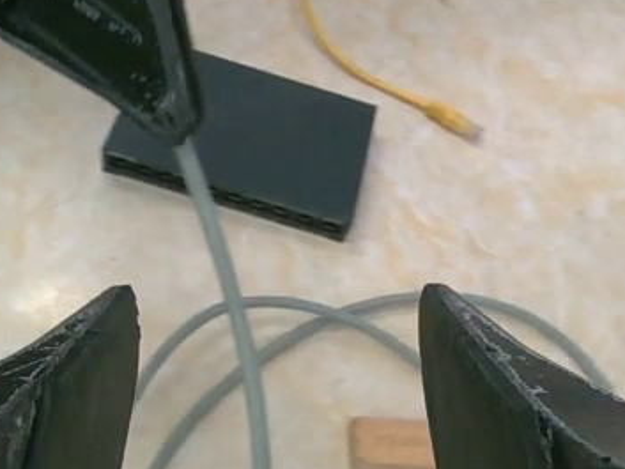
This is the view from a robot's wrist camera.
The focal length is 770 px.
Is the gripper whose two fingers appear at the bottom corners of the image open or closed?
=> It is open.
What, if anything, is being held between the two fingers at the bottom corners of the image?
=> Nothing is being held.
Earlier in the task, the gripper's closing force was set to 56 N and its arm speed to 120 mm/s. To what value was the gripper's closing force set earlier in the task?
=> The gripper's closing force was set to 56 N.
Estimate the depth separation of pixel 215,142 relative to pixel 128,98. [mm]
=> 218 millimetres
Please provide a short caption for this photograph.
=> A grey cable, a flat black box and a yellow cable lie on a pale mottled surface, seen from a gripper's camera.
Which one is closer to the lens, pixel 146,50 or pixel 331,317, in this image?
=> Pixel 146,50
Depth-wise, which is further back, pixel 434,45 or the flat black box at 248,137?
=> Pixel 434,45
